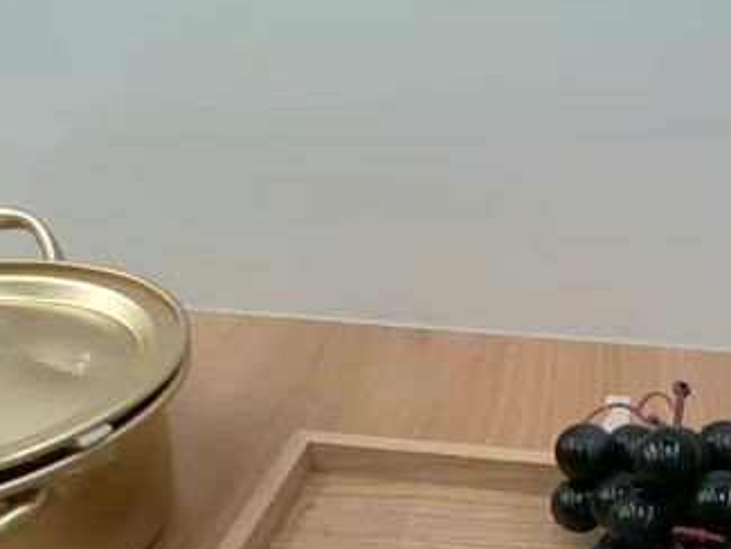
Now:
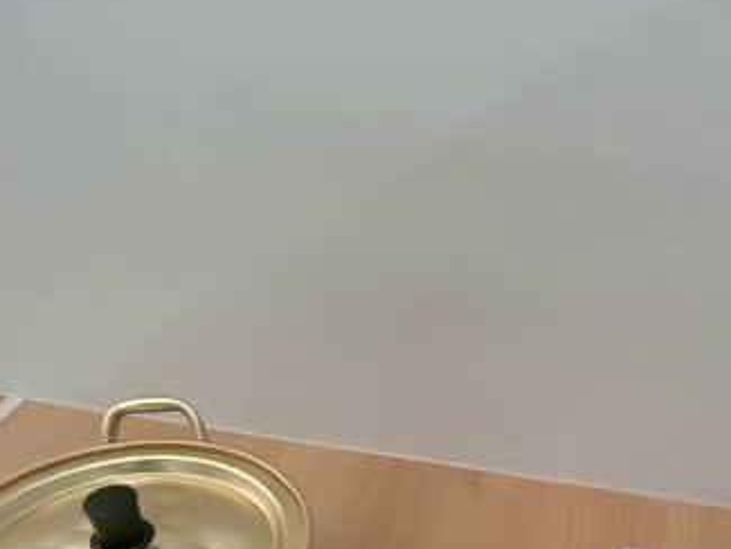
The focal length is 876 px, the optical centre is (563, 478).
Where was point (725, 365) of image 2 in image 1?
[720, 154]
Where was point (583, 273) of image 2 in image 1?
[536, 39]
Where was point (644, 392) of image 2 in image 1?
[621, 202]
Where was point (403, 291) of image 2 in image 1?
[314, 87]
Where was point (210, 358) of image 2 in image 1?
[87, 206]
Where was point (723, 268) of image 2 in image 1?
[711, 15]
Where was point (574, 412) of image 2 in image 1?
[538, 238]
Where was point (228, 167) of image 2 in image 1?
out of view
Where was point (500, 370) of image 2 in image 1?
[443, 187]
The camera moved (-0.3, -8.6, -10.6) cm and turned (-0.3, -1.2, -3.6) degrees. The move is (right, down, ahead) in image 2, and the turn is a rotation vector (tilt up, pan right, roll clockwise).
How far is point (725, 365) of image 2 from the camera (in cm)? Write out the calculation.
Match in image 1: (720, 154)
Lens distortion: small
With the camera's turn undone = (720, 154) rotated by (0.3, 1.2, 3.6) degrees = (760, 159)
Parallax in y = 159 - 365 = -206 px
Pixels from centre = 159 - 478 = -319 px
Depth = (focal length * move down - pixels from centre * move ahead) / parallax = (876 * (-8.6) - (-319) * (-10.6)) / (-206) = (-7533.6 - 3381.4) / (-206) = -10915 / (-206) = 53.0 cm
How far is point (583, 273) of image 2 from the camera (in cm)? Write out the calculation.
Match in image 1: (536, 39)
Lens distortion: small
With the camera's turn undone = (536, 39) rotated by (0.3, 1.2, 3.6) degrees = (582, 33)
Parallax in y = 33 - 273 = -240 px
Pixels from centre = 33 - 478 = -445 px
Depth = (focal length * move down - pixels from centre * move ahead) / parallax = (876 * (-8.6) - (-445) * (-10.6)) / (-240) = (-7533.6 - 4717) / (-240) = -12250.6 / (-240) = 51.0 cm
